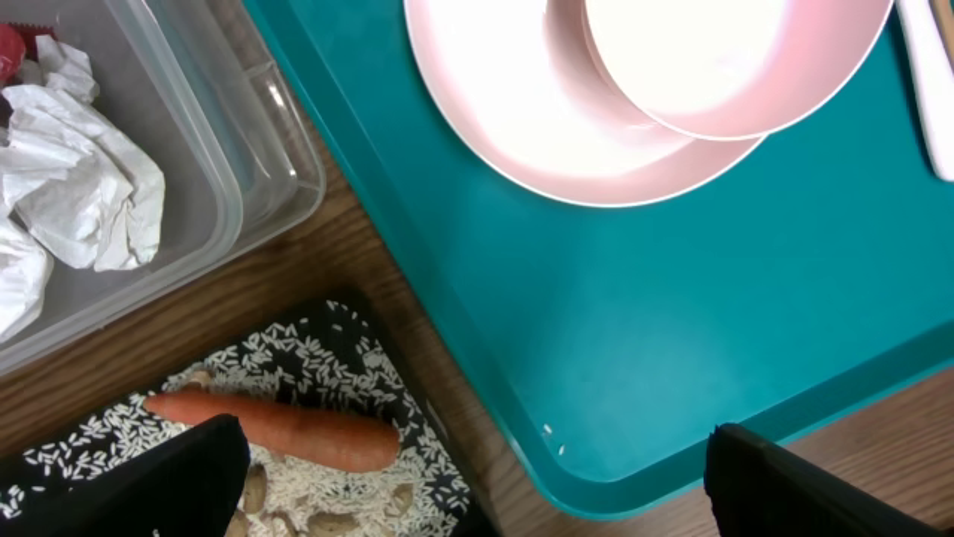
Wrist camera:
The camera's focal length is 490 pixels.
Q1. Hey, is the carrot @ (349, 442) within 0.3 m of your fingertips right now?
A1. Yes

